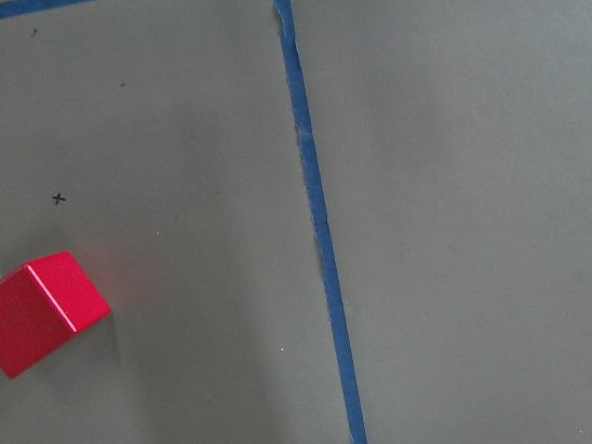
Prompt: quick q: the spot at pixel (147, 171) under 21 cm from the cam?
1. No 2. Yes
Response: 1

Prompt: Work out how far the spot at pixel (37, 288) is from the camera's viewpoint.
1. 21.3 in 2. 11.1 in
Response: 2

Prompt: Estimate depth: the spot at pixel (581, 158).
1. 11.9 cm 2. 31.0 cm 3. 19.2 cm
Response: 2

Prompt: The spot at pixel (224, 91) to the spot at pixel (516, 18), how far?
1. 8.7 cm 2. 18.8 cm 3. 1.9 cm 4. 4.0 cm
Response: 2

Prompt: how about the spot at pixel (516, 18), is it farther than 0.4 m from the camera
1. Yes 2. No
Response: 2

